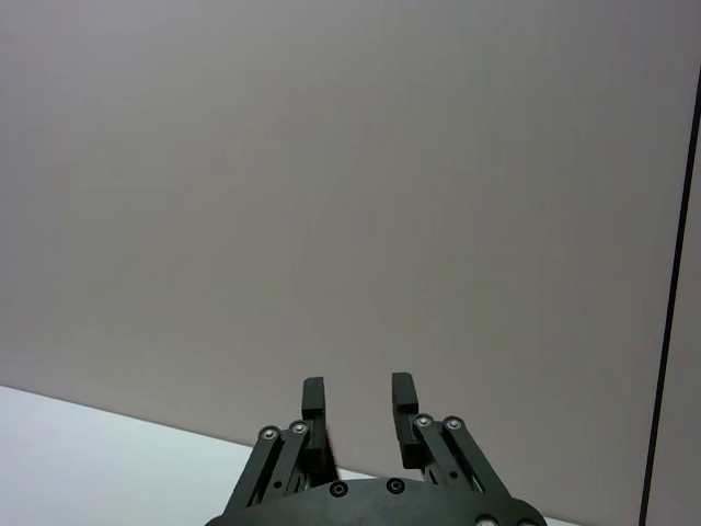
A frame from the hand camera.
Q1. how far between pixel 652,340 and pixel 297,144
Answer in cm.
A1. 32 cm

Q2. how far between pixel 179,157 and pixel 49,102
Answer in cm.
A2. 19 cm

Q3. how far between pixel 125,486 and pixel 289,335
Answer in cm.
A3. 21 cm

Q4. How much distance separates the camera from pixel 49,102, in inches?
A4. 19 in

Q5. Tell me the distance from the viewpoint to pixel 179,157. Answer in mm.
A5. 438 mm

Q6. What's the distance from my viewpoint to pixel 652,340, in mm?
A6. 309 mm

